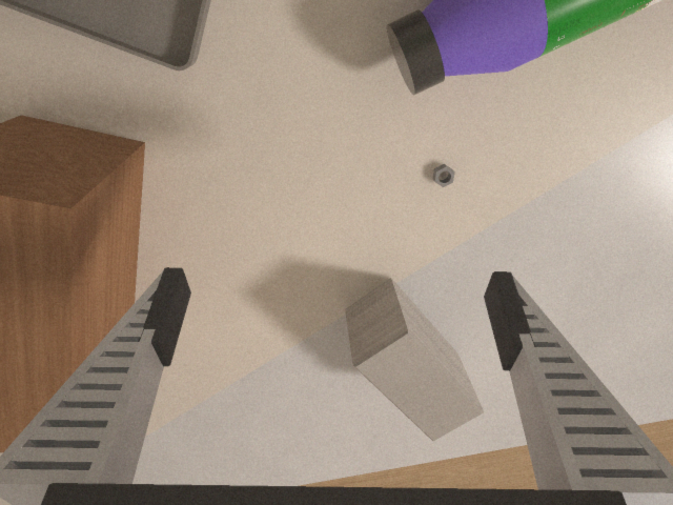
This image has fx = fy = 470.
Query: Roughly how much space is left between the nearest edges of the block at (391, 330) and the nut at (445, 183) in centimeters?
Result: 6 centimetres.
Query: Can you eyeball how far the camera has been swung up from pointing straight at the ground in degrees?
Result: 28 degrees.
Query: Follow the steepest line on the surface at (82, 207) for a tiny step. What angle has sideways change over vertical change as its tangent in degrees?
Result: 0 degrees.
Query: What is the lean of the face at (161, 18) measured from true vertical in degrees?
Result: 90 degrees.
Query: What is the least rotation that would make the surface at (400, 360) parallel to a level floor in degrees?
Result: 0 degrees.
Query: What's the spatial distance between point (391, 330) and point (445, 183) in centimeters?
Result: 8 centimetres.
